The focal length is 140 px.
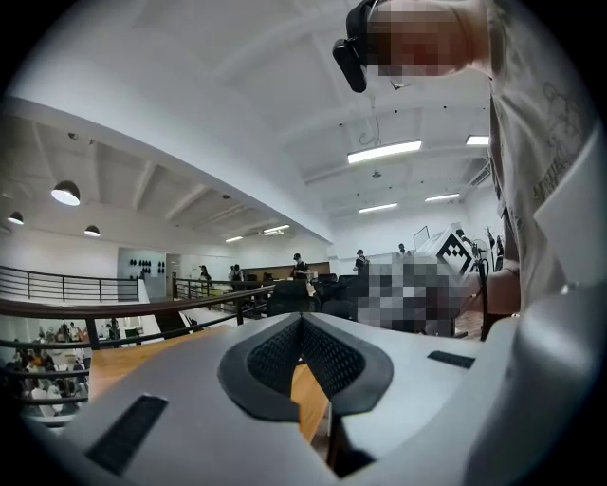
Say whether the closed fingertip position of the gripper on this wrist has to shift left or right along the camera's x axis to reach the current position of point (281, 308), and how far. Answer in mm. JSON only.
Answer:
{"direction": "left", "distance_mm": 190}

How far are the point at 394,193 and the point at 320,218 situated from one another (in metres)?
2.595

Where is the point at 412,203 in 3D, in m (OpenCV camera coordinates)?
(4.123, -1.519, 4.531)

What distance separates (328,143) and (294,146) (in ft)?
2.237

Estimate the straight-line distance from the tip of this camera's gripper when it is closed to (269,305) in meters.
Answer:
1.247

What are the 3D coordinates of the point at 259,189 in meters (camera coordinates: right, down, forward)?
(-0.577, -0.733, 1.815)

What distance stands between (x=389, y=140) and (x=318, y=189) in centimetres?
211.0

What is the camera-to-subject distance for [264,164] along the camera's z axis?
6.539ft

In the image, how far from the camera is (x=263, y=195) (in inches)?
73.72

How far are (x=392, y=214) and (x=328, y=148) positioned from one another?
11.908ft

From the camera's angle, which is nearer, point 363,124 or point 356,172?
point 363,124

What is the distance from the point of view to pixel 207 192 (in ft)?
11.039

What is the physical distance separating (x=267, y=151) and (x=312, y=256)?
160.53 inches

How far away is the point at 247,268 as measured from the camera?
5.851 metres

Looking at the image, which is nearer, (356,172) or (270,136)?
(270,136)

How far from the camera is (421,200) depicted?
14.122ft

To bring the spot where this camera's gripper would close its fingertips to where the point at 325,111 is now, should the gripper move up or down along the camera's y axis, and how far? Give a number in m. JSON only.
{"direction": "up", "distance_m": 2.209}

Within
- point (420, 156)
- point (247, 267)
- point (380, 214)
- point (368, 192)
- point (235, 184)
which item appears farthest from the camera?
point (247, 267)

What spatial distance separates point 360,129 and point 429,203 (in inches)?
173.74

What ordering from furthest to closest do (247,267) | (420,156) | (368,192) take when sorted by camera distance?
(247,267)
(368,192)
(420,156)

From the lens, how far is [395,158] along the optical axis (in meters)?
2.655

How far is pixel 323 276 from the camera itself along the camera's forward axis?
235.4cm

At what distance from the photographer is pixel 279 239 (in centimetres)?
580.6

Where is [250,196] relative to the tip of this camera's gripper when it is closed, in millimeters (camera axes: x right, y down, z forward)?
(-635, -637, 1532)

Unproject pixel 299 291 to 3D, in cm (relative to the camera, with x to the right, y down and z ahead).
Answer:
(-2.7, 39.9, 115.6)

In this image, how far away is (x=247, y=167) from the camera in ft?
5.373
